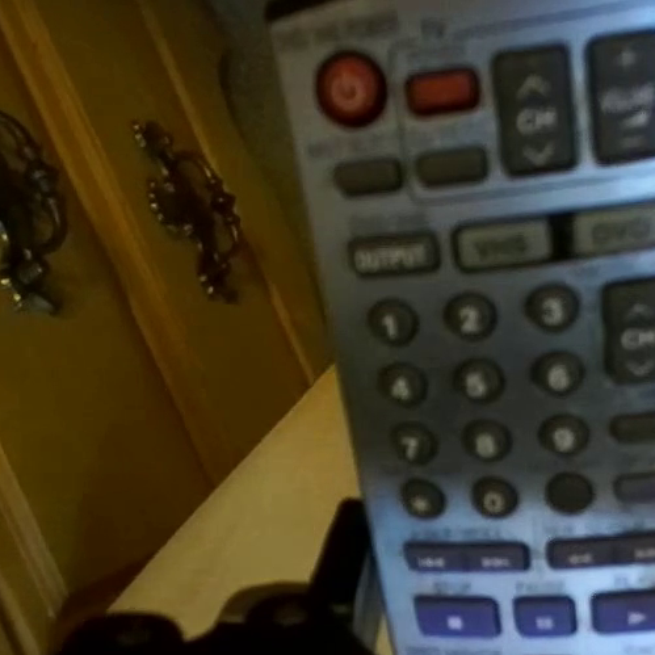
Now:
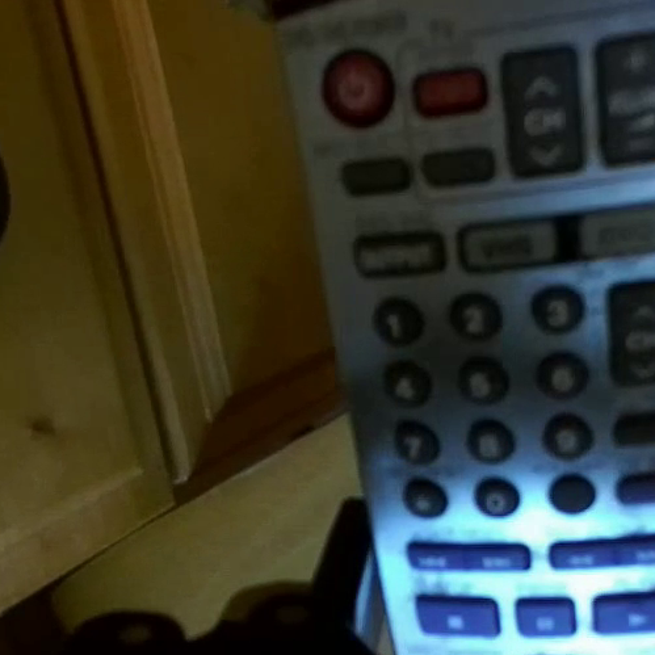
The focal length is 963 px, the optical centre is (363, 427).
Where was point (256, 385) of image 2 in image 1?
[91, 583]
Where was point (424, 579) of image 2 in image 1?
moved
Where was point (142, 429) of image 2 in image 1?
out of view
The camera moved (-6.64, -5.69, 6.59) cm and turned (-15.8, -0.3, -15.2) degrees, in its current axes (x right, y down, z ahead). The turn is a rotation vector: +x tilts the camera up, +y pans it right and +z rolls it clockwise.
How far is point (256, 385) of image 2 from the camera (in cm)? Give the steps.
Same point in image 1: (91, 583)
Lens distortion: small
Without the rotation = (91, 583) rotated by (15.8, 0.3, 15.2) degrees = (99, 242)
Parallax in x = 99 - 256 = -157 px
Pixels from centre = 99 - 363 = -264 px
Depth = (focal length × move right - pixels from centre × move ahead) / parallax = (963 × (-6.64) - (-264) × 6.59) / (-157) = (-6394.32 - (-1739.76)) / (-157) = -4654.56 / (-157) = 29.6 cm
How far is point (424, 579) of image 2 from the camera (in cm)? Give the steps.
Same point in image 1: it moved, so can't triangulate
Depth by eye ≈ 14.1 cm
